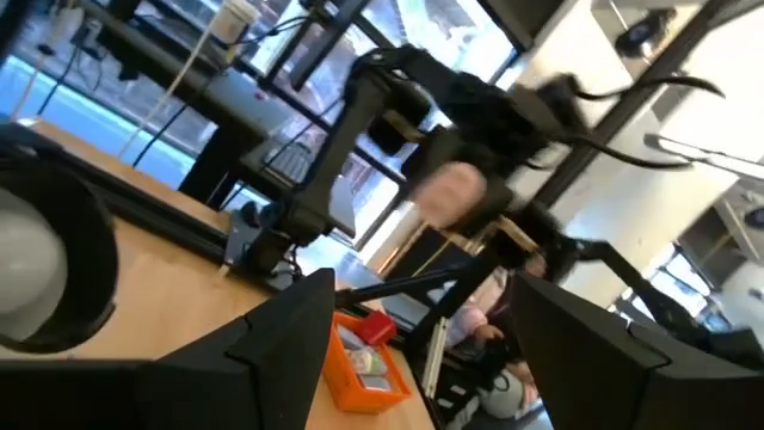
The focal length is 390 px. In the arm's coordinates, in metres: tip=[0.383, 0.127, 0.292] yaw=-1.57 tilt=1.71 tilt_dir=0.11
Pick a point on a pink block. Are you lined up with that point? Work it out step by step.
Pink block: pixel (448, 192)
Going straight down, the gripper lands: below the picture
Gap right in the picture ≈ 0.018 m
Gap up in the picture ≈ 0.152 m
Picture right, in the arm's axes = (cos(yaw), sin(yaw)) = (cos(-1.57), sin(-1.57)) = (0.001, -1.000)
Picture up, in the arm's axes = (-sin(yaw), cos(yaw)) = (1.000, 0.001)
Move = gap right * picture right + gap up * picture up = 0.018 * (0.001, -1.000) + 0.152 * (1.000, 0.001) = (0.152, -0.018) m
Goal = tip + move = (0.383, 0.127) + (0.152, -0.018) = (0.535, 0.109) m
Length of the move = sqrt(0.152^2 + (-0.018)^2) = 0.153 m
Lined up (within 0.02 m)? 0.153 >= 0.02, so no
